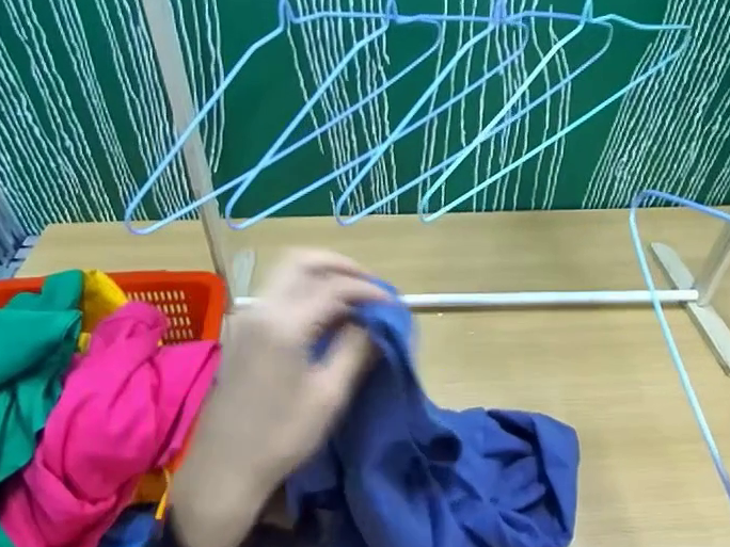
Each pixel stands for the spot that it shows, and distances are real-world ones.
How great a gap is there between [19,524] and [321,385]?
30.6 centimetres

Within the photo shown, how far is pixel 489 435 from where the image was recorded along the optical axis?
1.712 ft

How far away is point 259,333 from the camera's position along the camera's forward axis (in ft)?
0.930

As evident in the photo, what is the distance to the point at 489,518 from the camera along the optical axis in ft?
1.564

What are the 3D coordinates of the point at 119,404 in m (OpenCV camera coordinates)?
(-0.189, 0.101, 0.439)

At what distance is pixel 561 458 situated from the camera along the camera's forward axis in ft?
1.618

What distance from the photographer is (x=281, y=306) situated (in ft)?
0.955

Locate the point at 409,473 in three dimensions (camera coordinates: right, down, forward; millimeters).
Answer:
(39, 174, 493)

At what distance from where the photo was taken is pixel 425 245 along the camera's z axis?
0.838 m

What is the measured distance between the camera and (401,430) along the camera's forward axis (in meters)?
0.384

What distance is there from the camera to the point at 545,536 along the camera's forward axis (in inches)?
18.64

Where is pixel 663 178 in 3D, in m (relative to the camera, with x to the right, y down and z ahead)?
(0.457, -0.146, 0.848)

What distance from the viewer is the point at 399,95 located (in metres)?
0.747
